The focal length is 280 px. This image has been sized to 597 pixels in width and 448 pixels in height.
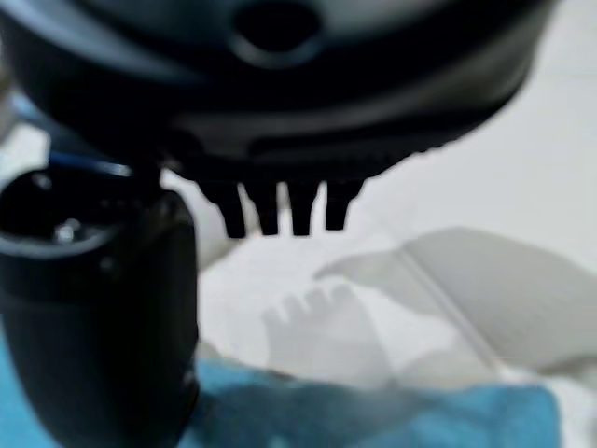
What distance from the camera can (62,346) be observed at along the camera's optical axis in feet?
0.21

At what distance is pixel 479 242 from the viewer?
220mm

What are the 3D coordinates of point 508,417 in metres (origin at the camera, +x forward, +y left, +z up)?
(0.127, -0.097, -0.084)

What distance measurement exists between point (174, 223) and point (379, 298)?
0.21 metres

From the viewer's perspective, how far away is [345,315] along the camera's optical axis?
0.26 meters

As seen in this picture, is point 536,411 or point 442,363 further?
point 442,363

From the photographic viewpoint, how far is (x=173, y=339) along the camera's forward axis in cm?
8.6

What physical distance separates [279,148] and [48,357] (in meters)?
0.07

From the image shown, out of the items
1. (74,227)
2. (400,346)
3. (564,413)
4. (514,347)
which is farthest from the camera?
(400,346)

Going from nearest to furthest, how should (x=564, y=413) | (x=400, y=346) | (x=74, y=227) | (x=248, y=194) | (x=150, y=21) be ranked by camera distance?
(x=150, y=21) < (x=74, y=227) < (x=248, y=194) < (x=564, y=413) < (x=400, y=346)

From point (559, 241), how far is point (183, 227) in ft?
0.76

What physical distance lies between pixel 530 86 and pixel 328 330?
300 millimetres

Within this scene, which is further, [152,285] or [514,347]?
[514,347]

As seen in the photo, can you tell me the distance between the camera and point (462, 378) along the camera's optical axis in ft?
0.59

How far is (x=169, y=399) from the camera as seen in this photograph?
94 millimetres

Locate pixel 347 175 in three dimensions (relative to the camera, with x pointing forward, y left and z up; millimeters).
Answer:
(77, -14, 16)

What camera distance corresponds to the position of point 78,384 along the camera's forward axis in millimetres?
69

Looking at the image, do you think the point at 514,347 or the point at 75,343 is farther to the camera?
the point at 514,347

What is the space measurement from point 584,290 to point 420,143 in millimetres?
183

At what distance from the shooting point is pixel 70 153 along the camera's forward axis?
0.202 ft

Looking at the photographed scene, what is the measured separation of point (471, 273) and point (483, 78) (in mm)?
196

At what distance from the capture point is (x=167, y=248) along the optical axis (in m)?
0.08

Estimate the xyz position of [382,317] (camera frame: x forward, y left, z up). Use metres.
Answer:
(0.238, -0.073, -0.072)
